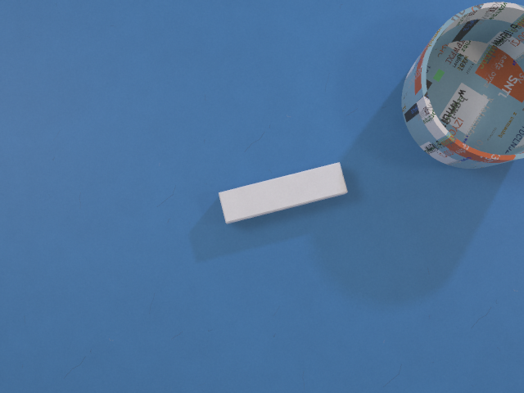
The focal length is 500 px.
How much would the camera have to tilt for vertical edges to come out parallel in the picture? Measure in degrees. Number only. 85
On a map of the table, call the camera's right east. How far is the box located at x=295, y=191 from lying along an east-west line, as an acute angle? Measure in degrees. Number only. 14
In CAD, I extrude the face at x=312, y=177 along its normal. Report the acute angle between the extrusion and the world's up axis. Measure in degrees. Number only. 0
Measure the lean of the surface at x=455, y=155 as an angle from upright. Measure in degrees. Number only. 2
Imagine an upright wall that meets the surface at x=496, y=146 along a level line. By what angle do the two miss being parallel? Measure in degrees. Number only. 90
